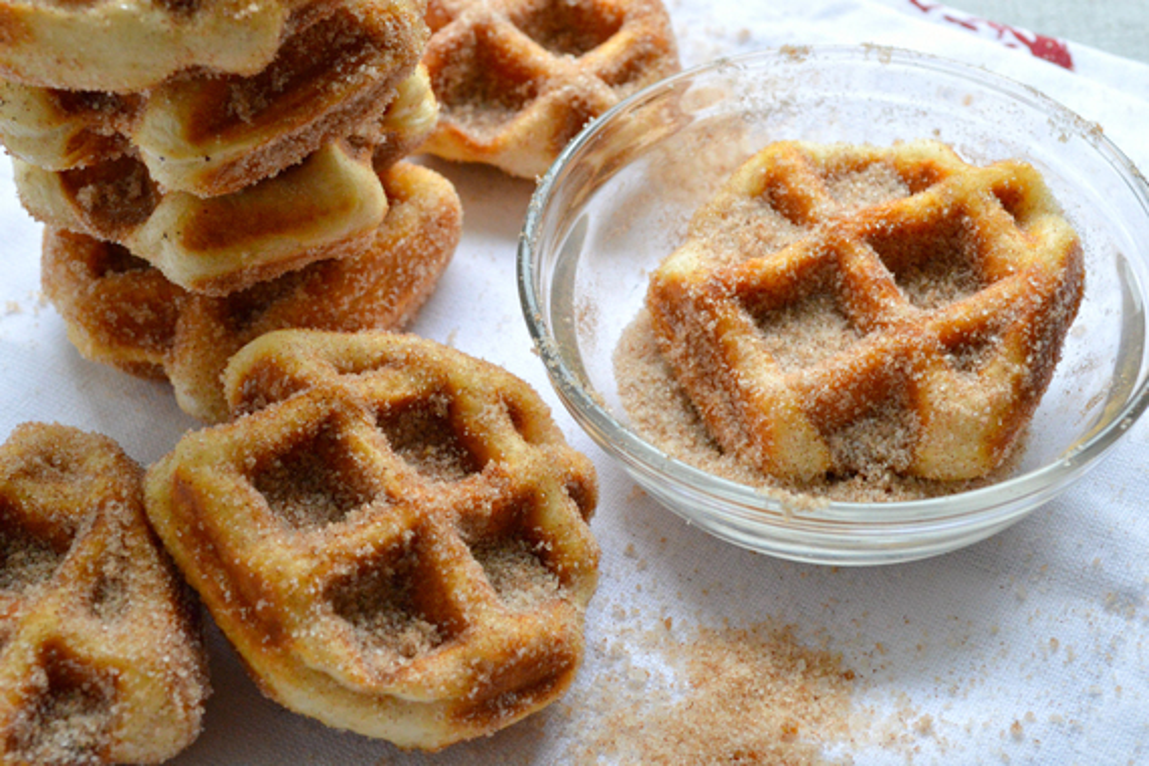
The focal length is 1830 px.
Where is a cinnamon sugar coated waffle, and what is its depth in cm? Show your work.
Position in the image: (386, 533)
Opposite edges: (228, 400), (575, 670)
Span in pixels = √((575 - 228)² + (670 - 400)²) = 440 px
True span ≈ 7.5 cm
Distance = focal length × true span / span in pixels = 1830 × 7.5 / 440 = 31.2 cm
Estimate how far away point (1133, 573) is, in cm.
34.4
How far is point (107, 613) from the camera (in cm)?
30.3
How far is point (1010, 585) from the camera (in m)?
0.34
